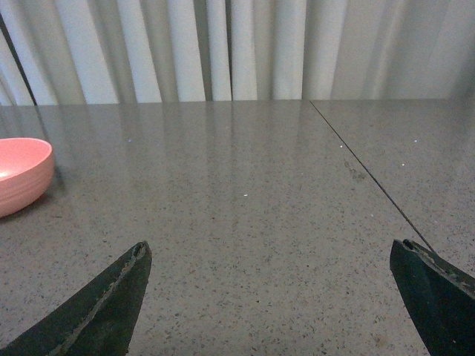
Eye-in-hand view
> On which side, left or right, of the fingers is the bowl at (x=18, y=173)? Answer in JSON.
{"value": "left"}
> Along the tool's pointing axis, how far past the tip is the bowl at (x=18, y=173) (mm)? Answer in JSON.
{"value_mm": 179}
